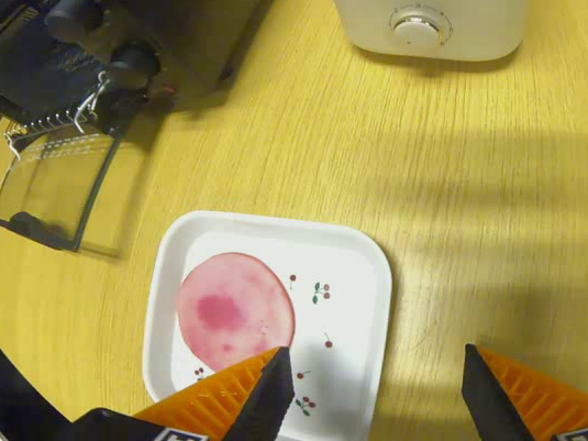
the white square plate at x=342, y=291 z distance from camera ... 18.6 centimeters
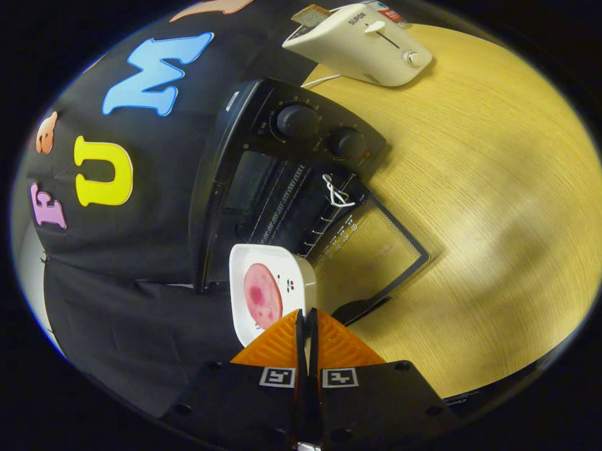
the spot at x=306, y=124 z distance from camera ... 15.5 centimeters
